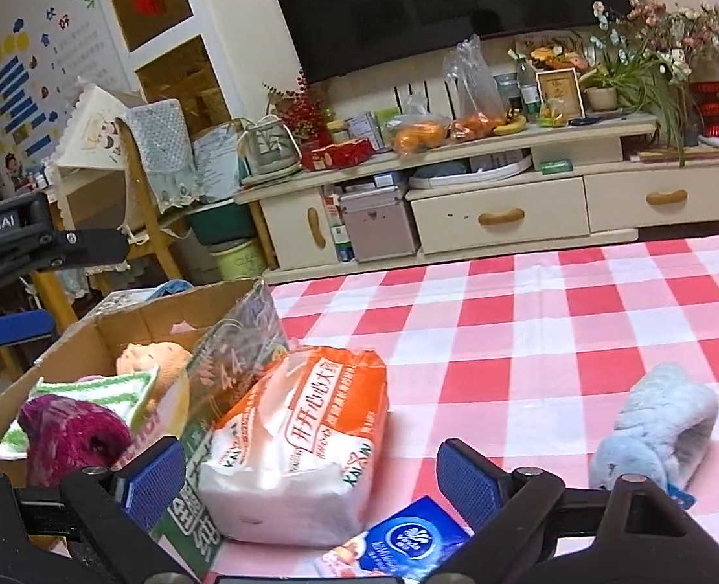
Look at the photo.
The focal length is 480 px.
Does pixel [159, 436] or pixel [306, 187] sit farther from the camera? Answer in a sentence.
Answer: Of pixel [159, 436] and pixel [306, 187], the more remote from the camera is pixel [306, 187].
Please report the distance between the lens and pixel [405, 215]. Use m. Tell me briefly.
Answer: From the lens, pixel [405, 215] is about 1.41 m away.
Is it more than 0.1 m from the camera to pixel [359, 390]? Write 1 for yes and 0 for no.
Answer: 1
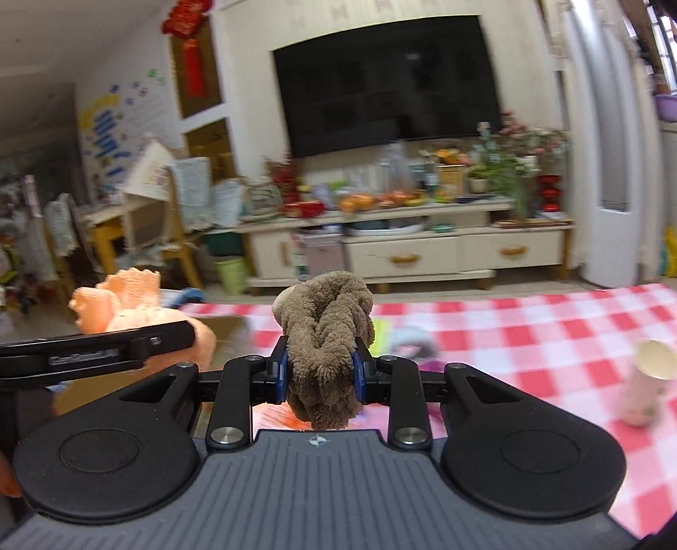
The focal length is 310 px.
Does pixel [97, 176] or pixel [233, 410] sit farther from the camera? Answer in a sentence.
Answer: Of pixel [97, 176] and pixel [233, 410], the more remote from the camera is pixel [97, 176].
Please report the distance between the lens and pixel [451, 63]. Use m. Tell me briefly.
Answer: From the lens, pixel [451, 63] is about 1.18 m away.
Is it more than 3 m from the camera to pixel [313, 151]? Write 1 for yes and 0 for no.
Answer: 0
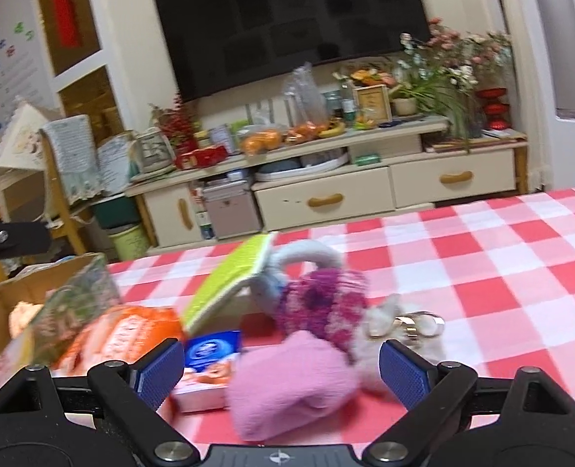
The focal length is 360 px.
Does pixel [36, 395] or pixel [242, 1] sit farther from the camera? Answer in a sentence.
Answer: Of pixel [36, 395] and pixel [242, 1], the more remote from the camera is pixel [242, 1].
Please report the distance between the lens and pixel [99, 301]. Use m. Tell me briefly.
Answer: From the lens, pixel [99, 301] is about 0.33 m away.
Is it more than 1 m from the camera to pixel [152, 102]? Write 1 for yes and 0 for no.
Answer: 1
